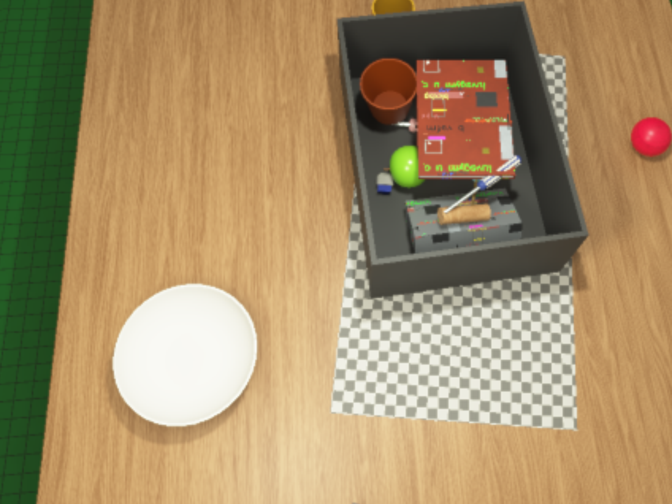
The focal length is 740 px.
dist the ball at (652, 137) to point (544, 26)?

304 mm

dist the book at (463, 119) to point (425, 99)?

69 mm

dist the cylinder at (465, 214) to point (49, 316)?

1194 mm

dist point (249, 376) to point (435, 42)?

598 mm

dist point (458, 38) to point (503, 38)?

80 mm

